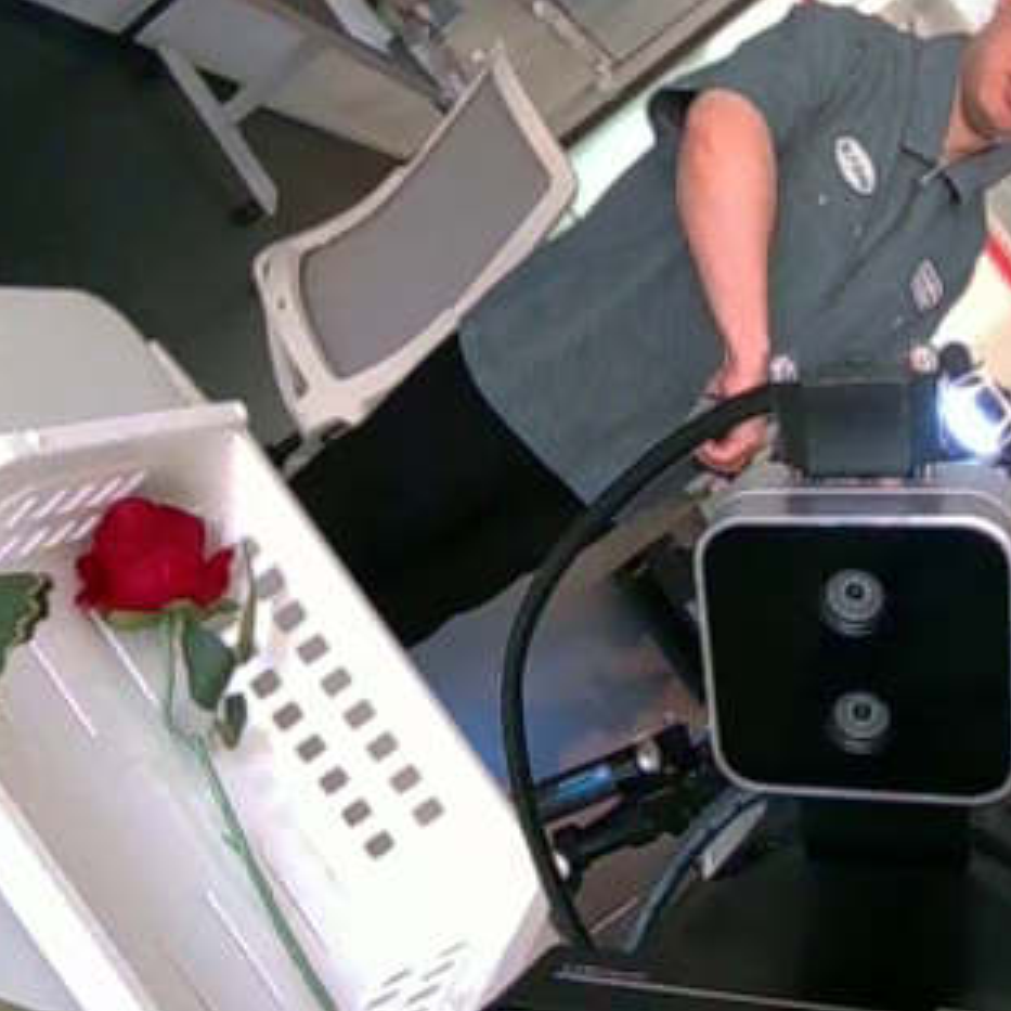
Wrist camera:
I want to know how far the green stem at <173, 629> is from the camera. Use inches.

Roughly 29.4 in

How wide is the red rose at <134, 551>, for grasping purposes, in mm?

Roughly 86 mm

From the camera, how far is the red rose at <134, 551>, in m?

Roughly 0.732 m

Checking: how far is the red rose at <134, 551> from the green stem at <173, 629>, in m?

Roughly 0.052 m

